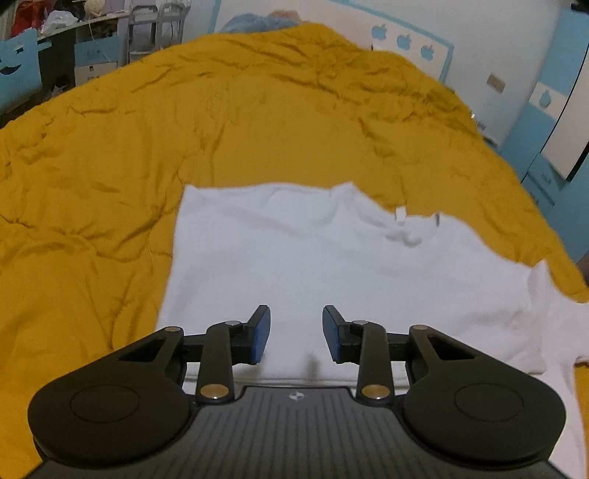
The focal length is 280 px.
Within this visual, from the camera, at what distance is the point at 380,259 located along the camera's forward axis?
11.62 inches

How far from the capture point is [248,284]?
234 mm

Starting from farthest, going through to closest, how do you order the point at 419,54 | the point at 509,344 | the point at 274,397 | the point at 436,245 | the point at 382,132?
the point at 419,54, the point at 382,132, the point at 436,245, the point at 509,344, the point at 274,397

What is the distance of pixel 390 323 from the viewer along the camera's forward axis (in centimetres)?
23.6

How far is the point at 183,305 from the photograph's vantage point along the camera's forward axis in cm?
20.1

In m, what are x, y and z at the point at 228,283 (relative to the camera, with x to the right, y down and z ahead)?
(-0.056, 0.032, 0.229)

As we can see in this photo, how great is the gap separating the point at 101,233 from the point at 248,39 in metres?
1.097

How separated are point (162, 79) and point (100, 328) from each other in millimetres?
707

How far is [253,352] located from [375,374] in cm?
4.7

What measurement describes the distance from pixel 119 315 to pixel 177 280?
0.059m

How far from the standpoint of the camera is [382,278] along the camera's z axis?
0.903 feet

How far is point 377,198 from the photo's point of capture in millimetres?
391

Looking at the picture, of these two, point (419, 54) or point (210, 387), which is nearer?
point (210, 387)

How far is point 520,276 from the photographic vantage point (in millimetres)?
341

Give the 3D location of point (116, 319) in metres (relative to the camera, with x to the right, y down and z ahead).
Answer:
(-0.142, 0.058, 0.181)

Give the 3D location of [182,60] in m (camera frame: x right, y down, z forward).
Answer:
(-0.354, -0.590, 0.673)

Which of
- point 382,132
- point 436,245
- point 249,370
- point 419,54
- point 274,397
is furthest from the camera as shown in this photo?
point 419,54

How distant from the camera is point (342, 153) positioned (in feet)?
1.527

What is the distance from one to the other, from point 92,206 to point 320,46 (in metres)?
1.263

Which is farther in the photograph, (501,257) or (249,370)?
(501,257)

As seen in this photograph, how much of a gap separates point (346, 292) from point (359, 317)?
2.9 centimetres

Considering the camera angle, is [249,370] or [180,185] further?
[180,185]

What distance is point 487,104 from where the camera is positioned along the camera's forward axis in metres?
1.500
